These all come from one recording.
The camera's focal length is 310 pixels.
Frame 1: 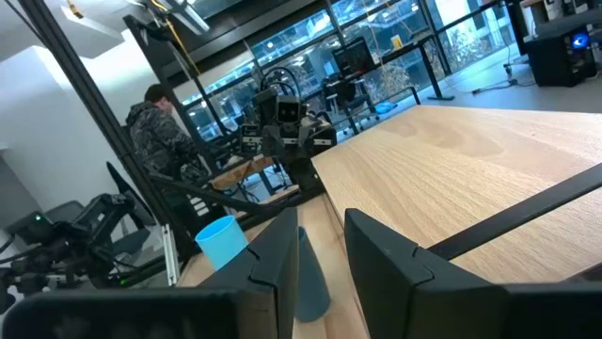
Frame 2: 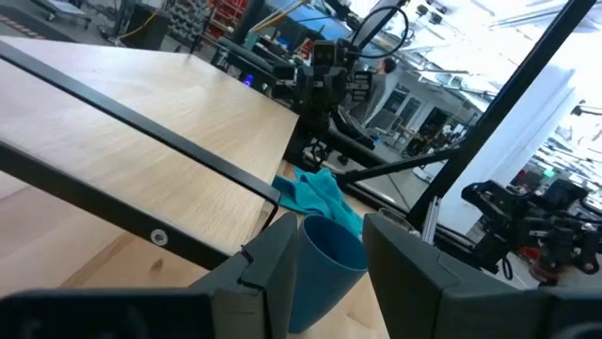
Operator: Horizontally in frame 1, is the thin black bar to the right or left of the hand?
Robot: right
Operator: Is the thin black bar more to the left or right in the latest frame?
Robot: left
